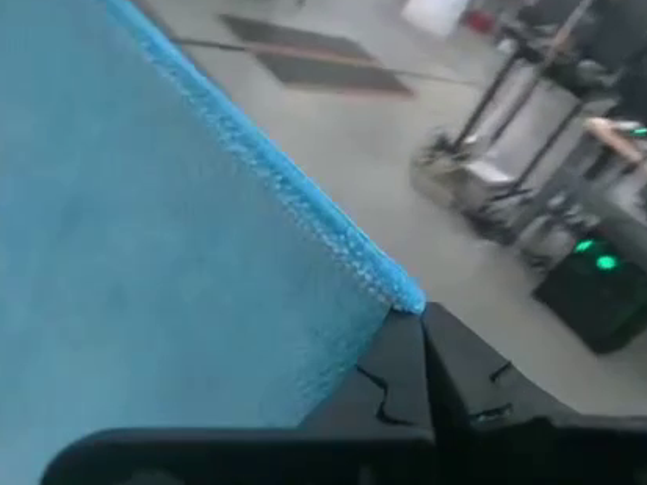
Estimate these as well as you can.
In this picture, how far from the camera is point (635, 269), in m? Answer: 2.27
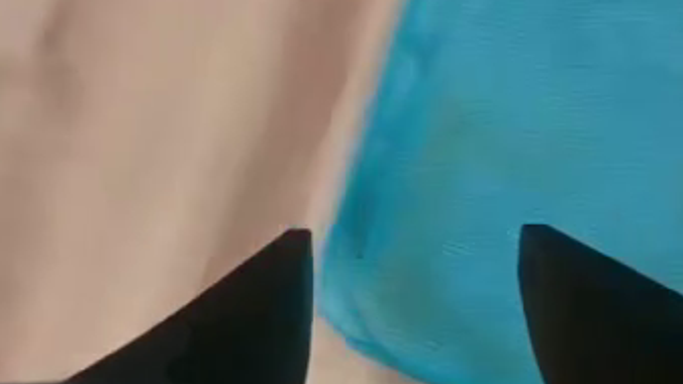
In this picture, how far from the camera is point (496, 35), in m? Answer: 0.22
